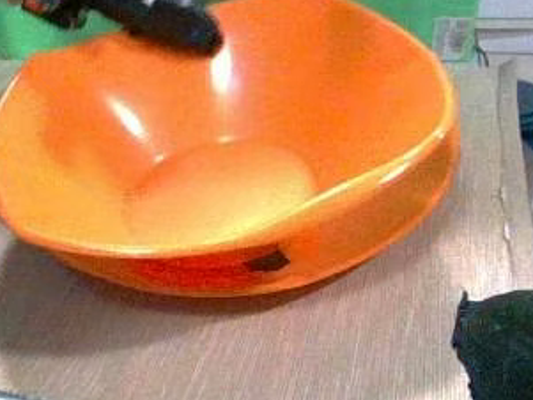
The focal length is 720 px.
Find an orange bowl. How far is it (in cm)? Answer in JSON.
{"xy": [266, 165], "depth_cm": 36.4}
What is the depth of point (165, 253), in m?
0.255
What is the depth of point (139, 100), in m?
0.387
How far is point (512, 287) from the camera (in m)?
0.279
